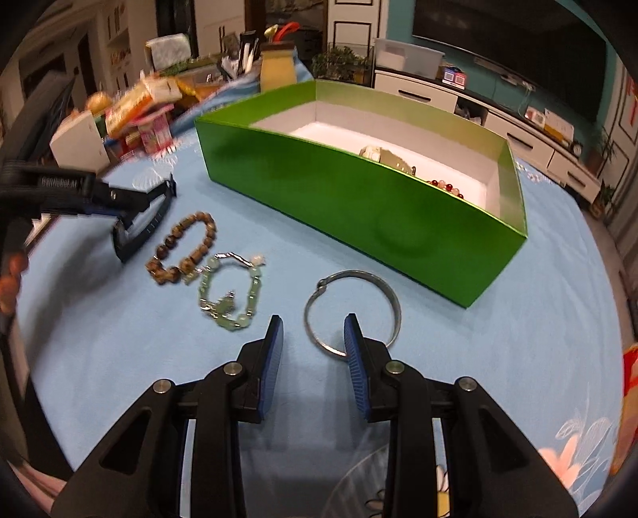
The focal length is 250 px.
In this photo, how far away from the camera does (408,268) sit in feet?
0.519

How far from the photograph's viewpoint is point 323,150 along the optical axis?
0.134 meters

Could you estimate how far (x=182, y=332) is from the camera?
136 mm

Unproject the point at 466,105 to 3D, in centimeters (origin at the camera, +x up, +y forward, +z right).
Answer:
(109.6, 124.2, 107.5)

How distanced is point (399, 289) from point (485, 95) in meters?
2.114

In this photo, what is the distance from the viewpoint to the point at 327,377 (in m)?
0.124

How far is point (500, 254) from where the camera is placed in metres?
0.106

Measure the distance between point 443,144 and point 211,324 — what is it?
31.1 centimetres

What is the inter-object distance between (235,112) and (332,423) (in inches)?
11.15

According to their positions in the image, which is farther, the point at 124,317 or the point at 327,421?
the point at 124,317

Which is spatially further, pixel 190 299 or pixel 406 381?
pixel 190 299

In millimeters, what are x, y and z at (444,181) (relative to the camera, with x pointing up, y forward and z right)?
(90, 245, 148)

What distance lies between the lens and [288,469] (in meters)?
0.090

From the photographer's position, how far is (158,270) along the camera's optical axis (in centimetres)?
15.9

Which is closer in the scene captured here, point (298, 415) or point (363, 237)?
point (298, 415)

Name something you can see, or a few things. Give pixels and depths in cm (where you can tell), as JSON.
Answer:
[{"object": "silver bangle", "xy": [393, 295]}, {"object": "pale green bead bracelet", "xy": [253, 287]}, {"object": "open green box", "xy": [359, 199], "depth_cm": 14.5}, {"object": "white cabinet", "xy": [499, 116], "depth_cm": 109.9}]

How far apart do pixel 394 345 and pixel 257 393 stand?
3.66 inches

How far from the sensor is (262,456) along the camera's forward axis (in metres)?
0.094
